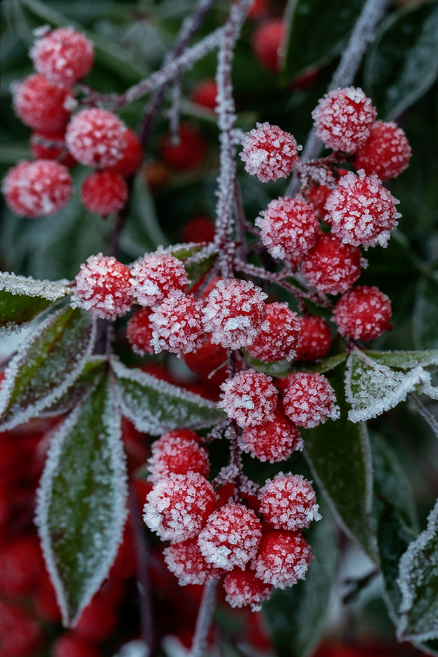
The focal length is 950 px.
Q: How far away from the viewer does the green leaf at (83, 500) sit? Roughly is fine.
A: It's about 5 inches away.
